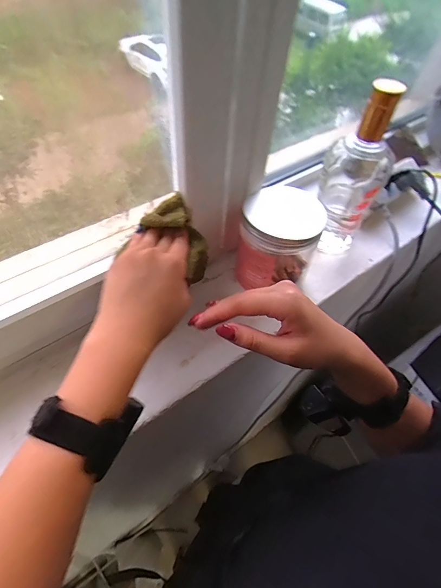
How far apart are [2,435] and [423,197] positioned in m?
0.655

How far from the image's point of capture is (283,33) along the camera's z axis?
0.262 metres

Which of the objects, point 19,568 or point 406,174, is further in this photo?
point 406,174

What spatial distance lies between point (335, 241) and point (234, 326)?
30.7cm

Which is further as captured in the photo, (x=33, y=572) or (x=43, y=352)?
(x=43, y=352)

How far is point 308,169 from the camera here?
49.3 cm

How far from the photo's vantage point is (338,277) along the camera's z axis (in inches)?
18.36

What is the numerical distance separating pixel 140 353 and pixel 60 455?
8.7 centimetres

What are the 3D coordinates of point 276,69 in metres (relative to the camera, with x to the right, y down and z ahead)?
(0.049, -0.197, 0.283)

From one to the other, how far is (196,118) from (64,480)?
0.933 feet

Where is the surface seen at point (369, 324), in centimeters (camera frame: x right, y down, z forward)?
(46.8, 9.6, 101.7)

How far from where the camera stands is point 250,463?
3.694 ft

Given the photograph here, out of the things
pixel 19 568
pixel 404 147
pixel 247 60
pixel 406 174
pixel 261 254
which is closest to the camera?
pixel 19 568

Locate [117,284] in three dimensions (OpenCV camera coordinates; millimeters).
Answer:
(-87, -8, 273)

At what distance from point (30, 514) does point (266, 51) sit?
37.2cm

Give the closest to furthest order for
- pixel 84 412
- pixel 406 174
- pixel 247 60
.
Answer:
1. pixel 84 412
2. pixel 247 60
3. pixel 406 174

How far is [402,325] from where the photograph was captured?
0.976 m

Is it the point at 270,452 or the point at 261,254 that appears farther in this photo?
the point at 270,452

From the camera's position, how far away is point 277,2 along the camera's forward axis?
243mm

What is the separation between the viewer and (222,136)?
29.7 cm

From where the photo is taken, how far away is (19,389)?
35.5cm

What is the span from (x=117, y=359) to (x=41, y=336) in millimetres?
165

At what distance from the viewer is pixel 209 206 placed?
0.345 meters
